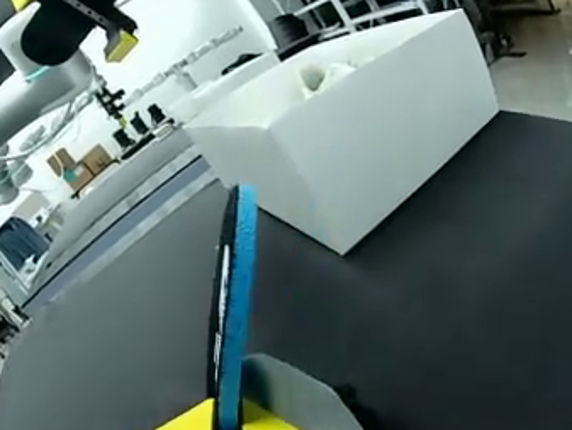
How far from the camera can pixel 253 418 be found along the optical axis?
0.300 feet

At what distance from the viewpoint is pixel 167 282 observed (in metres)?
0.475

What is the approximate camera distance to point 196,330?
35.0 centimetres

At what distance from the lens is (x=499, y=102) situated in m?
2.026

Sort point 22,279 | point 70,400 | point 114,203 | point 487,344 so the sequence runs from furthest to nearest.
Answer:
point 22,279 > point 114,203 > point 70,400 > point 487,344

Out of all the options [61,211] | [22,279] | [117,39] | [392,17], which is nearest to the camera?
[117,39]

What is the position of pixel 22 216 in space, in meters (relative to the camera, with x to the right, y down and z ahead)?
(-3.238, -0.099, 3.580)

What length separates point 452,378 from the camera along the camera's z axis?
0.184 metres

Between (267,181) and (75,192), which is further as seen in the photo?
(75,192)

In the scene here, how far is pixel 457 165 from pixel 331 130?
6.41 inches

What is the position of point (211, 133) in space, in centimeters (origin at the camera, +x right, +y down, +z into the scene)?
(-9.3, -10.7, 44.6)

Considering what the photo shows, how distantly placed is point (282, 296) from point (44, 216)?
435.6 centimetres

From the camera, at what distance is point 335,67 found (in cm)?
52.7

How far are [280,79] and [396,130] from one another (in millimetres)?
370

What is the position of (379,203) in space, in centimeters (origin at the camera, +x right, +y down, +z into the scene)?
(9.0, -1.3, 33.5)

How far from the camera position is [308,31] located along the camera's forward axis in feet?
13.977

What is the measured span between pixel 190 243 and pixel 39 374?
357 millimetres

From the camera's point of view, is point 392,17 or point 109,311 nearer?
point 109,311

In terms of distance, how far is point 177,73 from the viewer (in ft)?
11.714

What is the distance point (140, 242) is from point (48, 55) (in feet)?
1.557

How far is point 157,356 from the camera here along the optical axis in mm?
344

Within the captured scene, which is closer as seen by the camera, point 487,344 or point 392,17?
point 487,344

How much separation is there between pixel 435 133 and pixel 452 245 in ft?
0.439
